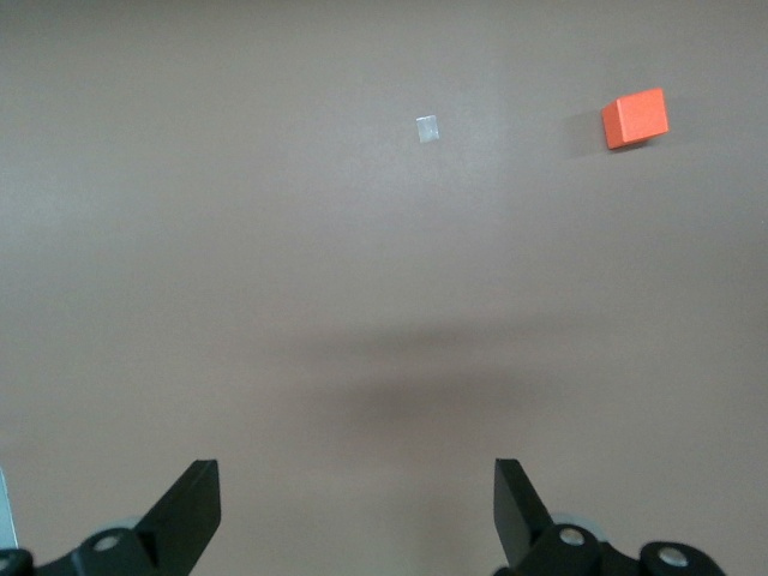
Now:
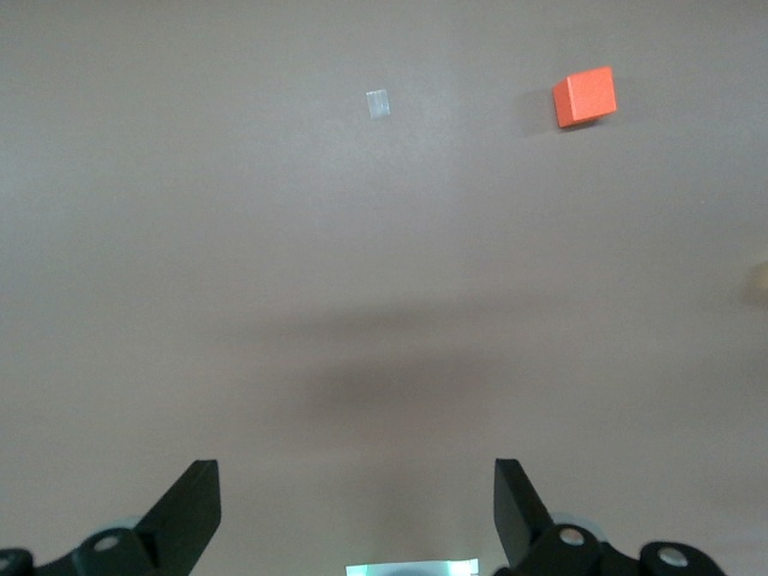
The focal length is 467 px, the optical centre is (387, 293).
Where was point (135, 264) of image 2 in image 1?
[195, 281]
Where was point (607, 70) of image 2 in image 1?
[658, 91]
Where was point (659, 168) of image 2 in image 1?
[714, 188]
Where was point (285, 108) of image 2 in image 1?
[338, 134]
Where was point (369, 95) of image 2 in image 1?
[418, 120]
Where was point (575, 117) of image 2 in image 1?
[625, 138]
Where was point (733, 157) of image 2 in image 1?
out of view
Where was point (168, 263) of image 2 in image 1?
[226, 280]
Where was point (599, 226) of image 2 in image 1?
[650, 247]
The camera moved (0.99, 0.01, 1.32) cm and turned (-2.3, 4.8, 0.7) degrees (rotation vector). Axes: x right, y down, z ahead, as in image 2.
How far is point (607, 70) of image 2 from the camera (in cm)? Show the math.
Same point in image 1: (658, 91)
Lens distortion: small
Without the rotation = (658, 91) rotated by (2.3, -4.8, -0.7) degrees = (610, 75)
Shift in y = 75 - 70 = 5 px, too small to triangulate
Depth ≈ 50.7 cm
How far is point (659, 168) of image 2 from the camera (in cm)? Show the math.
Same point in image 1: (714, 188)
Lens distortion: small
Without the rotation = (714, 188) rotated by (2.3, -4.8, -0.7) degrees = (660, 171)
Shift in y = 171 - 168 = 3 px, too small to triangulate
Depth ≈ 57.4 cm
